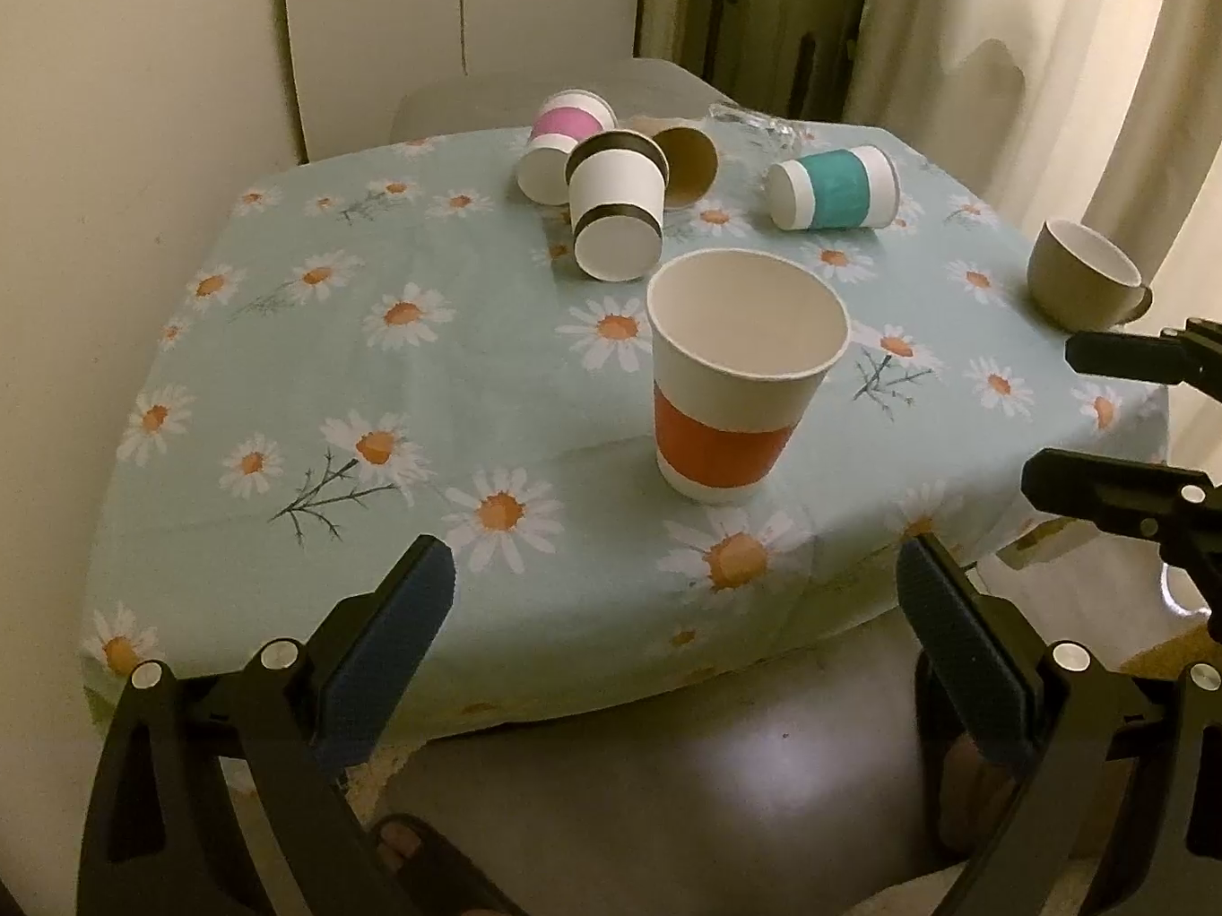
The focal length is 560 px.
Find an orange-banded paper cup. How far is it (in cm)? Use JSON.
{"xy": [734, 377], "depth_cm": 16.9}
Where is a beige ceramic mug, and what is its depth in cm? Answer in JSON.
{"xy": [1087, 275], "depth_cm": 32.7}
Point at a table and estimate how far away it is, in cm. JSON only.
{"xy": [255, 342], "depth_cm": 27.3}
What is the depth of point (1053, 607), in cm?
67.0
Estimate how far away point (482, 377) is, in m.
0.275
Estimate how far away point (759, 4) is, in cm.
96.6
